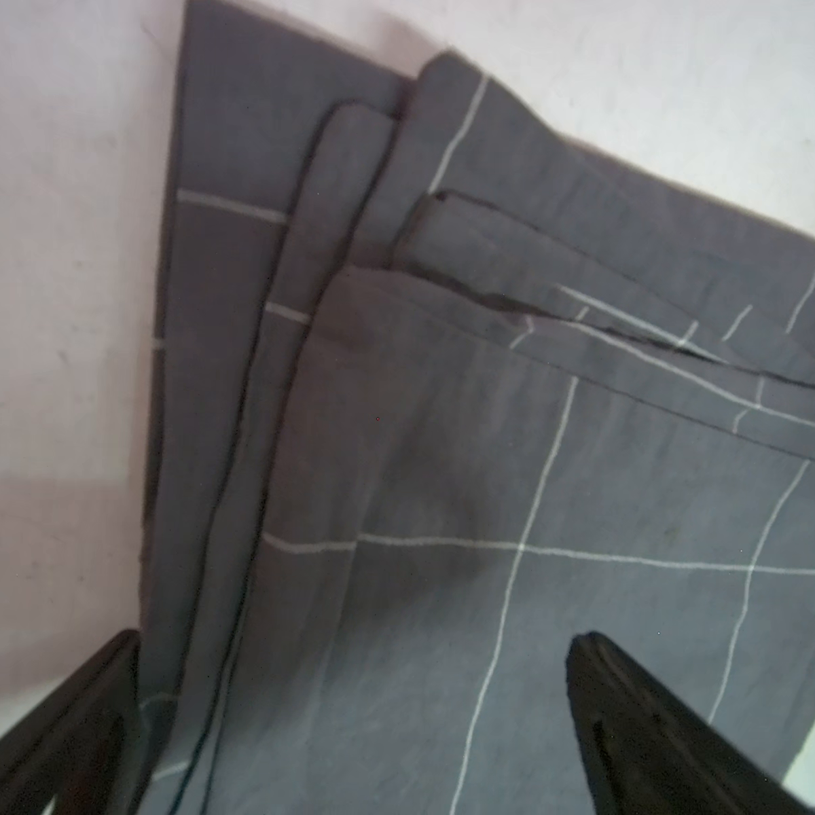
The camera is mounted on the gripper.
The dark grid-lined cloth at [522, 417] — how far ahead of the fingertips along the approach axis? (in cm) Just the number. -> 3.1
Does the dark grid-lined cloth at [522, 417] lie left or right of the jaws? -> right
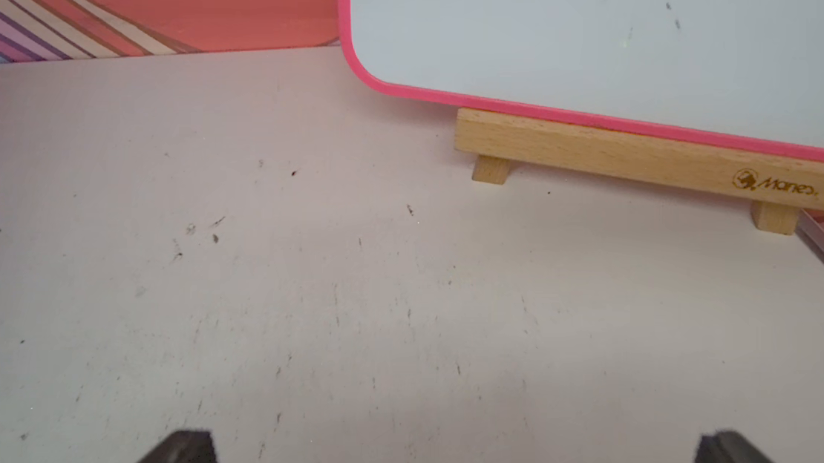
The small wooden easel at [787, 185] — how far ahead of the fingertips along the approach axis? (in cm) Just the number. -> 15.1
Does the small wooden easel at [787, 185] lie left or right of the jaws? -> right
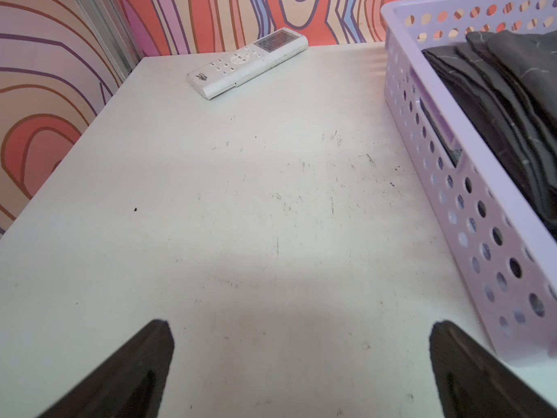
The white remote control at [220, 76] — how far ahead of the fingertips along the approach axis? (in cm) Just the number. -> 28.1
Does the white remote control at [220, 76] lie left or right of the jaws? -> left
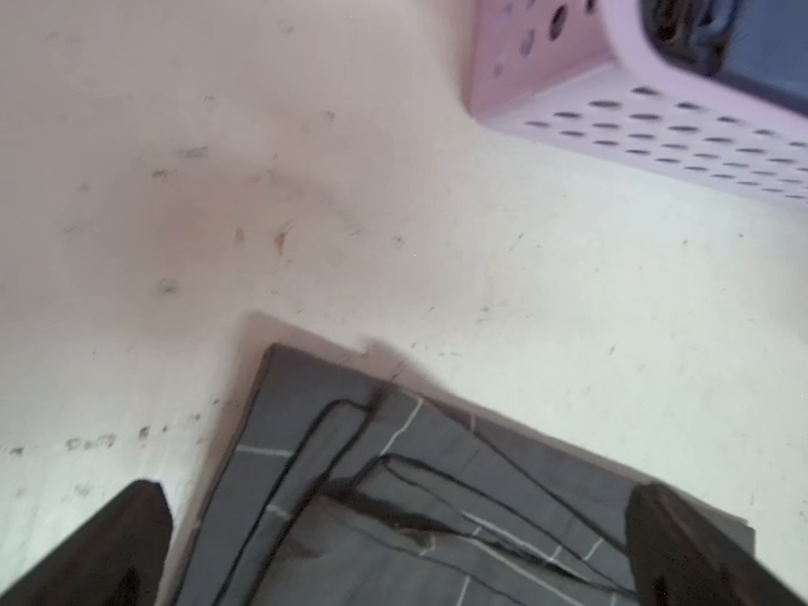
The dark grid-lined cloth at [410, 539] — how far ahead of the fingertips along the approach axis? (in cm) Just the number. -> 3.5
Does the basket at [574, 82] lie left or right of the jaws? -> right
